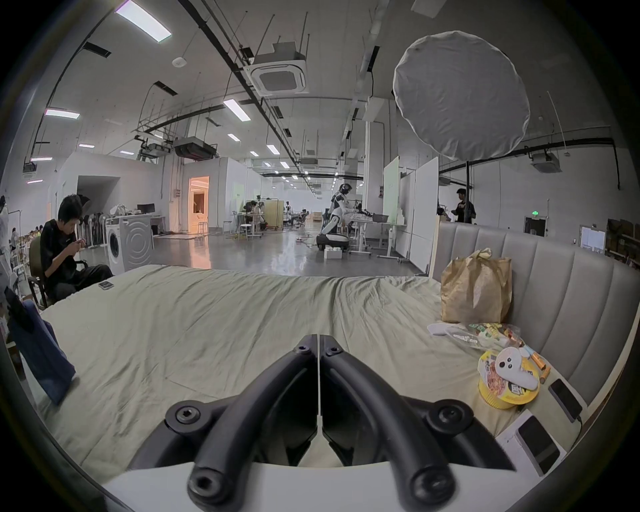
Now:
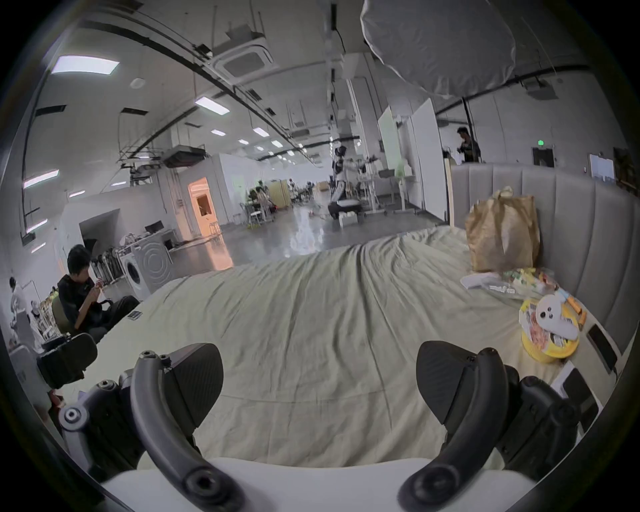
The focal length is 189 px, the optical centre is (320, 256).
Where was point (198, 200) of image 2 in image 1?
[194, 196]
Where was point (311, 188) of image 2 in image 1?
[304, 216]
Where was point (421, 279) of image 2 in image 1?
[389, 320]
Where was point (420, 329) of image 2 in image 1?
[379, 363]
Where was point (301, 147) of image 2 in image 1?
[306, 174]
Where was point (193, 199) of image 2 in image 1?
[191, 193]
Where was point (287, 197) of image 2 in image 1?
[280, 218]
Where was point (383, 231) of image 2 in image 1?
[363, 271]
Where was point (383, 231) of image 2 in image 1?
[364, 272]
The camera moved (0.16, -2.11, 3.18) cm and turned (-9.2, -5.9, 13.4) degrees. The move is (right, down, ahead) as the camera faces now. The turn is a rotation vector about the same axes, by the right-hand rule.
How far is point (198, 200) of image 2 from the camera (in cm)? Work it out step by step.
Same point in image 1: (194, 196)
Lens distortion: too large to triangulate
Depth by eye ≈ 627.0 cm
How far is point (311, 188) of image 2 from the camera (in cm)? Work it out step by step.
Same point in image 1: (304, 216)
Lens distortion: small
Corrected for the turn = (304, 216) rotated by (9.2, 5.9, -13.4) degrees = (310, 186)
Shift in y = 186 - 188 = -2 px, too small to triangulate
Depth by eye ≈ 684.6 cm
